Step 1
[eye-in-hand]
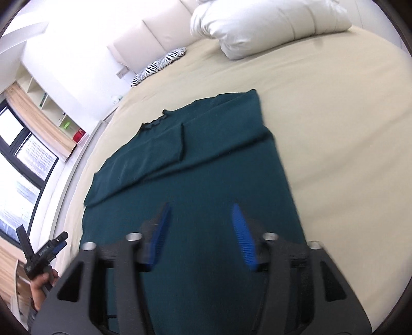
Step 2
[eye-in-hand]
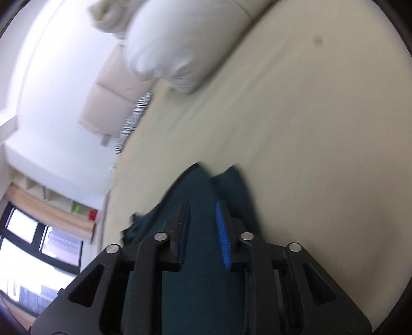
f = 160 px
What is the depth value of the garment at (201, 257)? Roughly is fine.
roughly 0.13 metres
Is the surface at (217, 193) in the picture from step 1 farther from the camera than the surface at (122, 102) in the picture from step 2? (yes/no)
no
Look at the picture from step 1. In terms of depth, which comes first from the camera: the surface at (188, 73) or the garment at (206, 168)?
the garment at (206, 168)
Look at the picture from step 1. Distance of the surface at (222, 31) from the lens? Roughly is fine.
roughly 0.34 metres
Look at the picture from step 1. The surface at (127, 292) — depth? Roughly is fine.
roughly 0.04 metres
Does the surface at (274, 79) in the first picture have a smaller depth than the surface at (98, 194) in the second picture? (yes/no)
yes
